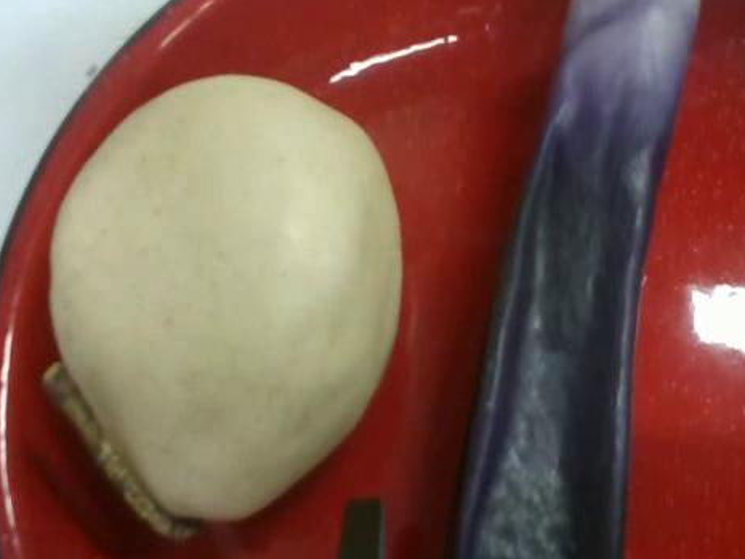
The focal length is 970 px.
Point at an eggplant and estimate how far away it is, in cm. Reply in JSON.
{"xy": [559, 433], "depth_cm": 19.3}
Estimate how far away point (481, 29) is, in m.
0.255
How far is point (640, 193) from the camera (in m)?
0.206
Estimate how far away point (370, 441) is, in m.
0.234
